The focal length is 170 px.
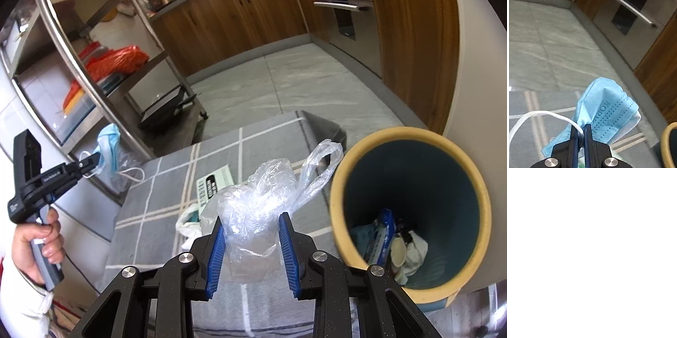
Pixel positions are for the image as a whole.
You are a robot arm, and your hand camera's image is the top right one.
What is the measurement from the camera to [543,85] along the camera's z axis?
721 millimetres

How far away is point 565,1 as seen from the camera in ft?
4.99

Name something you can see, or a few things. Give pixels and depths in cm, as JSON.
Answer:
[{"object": "blue face mask", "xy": [605, 110], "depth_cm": 12.7}]

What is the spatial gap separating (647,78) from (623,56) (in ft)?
0.76

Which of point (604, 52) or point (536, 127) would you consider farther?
point (604, 52)

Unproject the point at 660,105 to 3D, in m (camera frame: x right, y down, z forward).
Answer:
(0.342, 0.105, 0.797)

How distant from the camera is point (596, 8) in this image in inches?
49.20

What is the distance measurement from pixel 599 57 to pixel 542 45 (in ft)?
1.30

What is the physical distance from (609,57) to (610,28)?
0.661ft

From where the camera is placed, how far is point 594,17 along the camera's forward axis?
1.27m

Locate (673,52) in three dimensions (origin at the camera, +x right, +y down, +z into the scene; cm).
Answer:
(38.9, -15.5, 73.7)

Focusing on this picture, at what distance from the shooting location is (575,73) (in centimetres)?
88.6

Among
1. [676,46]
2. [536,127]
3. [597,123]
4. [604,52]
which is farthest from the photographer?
[604,52]

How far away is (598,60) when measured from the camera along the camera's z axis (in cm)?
109.6

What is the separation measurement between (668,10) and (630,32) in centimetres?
28.8

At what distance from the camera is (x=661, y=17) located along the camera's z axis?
780mm

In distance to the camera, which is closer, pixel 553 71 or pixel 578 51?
pixel 553 71

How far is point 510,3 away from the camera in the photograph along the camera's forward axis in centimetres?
120.1
